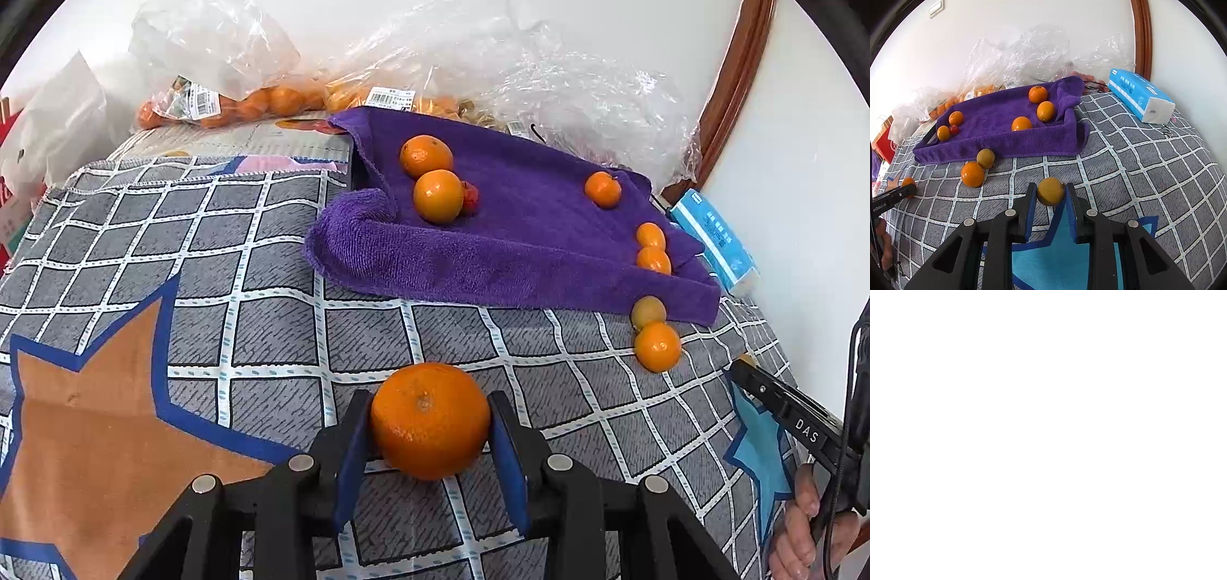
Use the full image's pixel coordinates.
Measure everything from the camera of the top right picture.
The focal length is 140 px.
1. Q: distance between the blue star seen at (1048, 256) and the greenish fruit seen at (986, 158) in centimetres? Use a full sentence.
A straight line from the blue star seen at (1048, 256) to the greenish fruit seen at (986, 158) would be 13.8 cm long.
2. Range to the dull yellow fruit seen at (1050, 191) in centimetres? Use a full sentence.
The estimated depth of the dull yellow fruit seen at (1050, 191) from the camera is 10.9 cm.
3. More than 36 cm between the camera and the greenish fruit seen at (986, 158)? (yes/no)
No.
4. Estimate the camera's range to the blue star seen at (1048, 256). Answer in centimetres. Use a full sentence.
The range from the camera to the blue star seen at (1048, 256) is 9.1 cm.
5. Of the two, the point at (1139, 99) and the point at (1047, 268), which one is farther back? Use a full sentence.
Of the point at (1139, 99) and the point at (1047, 268), the camera is farther from the point at (1139, 99).
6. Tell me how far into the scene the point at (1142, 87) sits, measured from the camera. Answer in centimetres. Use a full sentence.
Along the camera's viewing axis, the point at (1142, 87) is 18.7 cm out.
